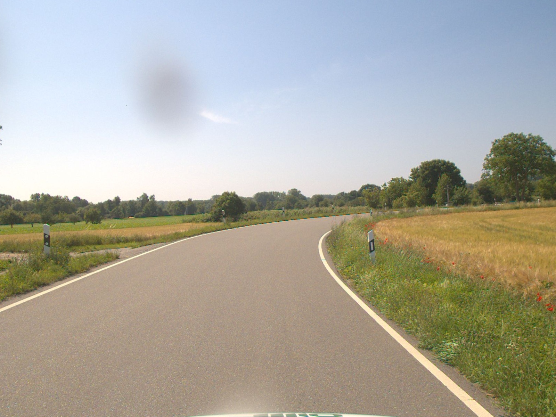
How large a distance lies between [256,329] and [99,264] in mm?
8318

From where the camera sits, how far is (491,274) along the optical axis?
10.1m

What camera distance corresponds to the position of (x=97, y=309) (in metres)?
8.42

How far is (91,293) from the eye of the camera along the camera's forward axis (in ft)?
32.4

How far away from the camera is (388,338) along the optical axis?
6865 mm

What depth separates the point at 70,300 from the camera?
9121mm

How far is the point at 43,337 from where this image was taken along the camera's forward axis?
21.5ft

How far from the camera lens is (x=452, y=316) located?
6.46 meters

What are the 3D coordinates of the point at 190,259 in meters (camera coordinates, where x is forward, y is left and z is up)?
(16.18, 2.52, -1.39)

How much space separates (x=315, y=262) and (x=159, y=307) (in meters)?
7.90

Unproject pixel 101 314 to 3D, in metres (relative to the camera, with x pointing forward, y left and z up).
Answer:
(8.01, 2.52, -1.45)

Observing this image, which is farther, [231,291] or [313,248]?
[313,248]

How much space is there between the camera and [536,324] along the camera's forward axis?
6.80 metres

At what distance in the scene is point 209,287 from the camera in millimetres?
10901

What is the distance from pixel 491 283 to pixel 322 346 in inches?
170

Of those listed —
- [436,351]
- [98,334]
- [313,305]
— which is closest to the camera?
[436,351]

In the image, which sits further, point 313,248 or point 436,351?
point 313,248

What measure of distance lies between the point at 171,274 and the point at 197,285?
1751mm

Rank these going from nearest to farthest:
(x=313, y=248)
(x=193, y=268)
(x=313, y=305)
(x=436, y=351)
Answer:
1. (x=436, y=351)
2. (x=313, y=305)
3. (x=193, y=268)
4. (x=313, y=248)

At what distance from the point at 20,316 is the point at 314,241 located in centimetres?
1708

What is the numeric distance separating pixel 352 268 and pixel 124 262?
6.22 meters

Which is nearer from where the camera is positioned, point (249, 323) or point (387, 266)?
point (249, 323)

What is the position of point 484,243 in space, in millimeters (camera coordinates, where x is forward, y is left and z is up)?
(19638, -7192, -1168)
